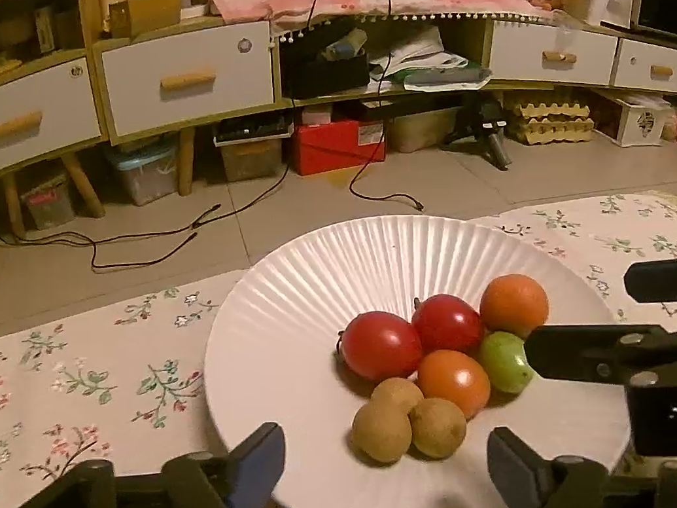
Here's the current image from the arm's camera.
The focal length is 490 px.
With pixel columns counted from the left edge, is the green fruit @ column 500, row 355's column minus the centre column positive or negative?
Positive
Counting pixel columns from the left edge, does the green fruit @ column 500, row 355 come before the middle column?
No
